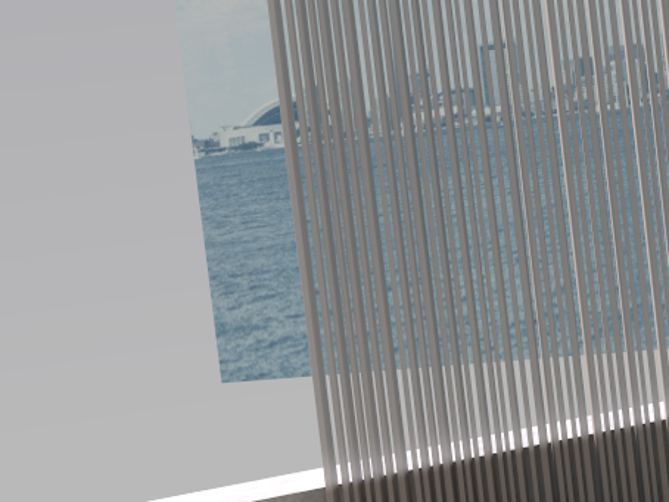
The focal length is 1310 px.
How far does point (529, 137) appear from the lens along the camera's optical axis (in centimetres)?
319

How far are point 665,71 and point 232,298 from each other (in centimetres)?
1246

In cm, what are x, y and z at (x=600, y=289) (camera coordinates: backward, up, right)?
(-326, -9, 66)

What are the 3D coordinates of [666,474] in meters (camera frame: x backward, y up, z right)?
(-3.33, -0.57, 0.84)

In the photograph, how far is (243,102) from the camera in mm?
33885

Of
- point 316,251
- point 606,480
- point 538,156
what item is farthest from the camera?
point 538,156

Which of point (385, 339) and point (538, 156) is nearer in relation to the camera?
point (385, 339)

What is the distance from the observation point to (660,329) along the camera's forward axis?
3.32 m

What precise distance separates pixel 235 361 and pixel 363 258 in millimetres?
31858

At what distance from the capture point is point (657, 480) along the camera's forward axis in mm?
3419

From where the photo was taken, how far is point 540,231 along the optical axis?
321cm

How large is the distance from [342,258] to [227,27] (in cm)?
3138

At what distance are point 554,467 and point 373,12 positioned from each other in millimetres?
1215

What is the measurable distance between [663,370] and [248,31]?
102ft

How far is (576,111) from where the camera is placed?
32.0m

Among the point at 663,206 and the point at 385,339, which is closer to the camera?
the point at 385,339

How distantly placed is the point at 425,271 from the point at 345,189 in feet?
0.91

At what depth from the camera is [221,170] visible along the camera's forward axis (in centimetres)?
3421

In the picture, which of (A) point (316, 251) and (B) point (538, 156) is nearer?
(A) point (316, 251)

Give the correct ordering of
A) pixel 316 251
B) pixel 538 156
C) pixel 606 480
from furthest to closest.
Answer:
pixel 538 156 > pixel 606 480 > pixel 316 251

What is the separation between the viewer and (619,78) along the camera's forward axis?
3252 mm

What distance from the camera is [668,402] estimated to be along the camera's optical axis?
3.33 m

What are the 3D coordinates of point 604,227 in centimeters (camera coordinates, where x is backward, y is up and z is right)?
(-326, 6, 67)
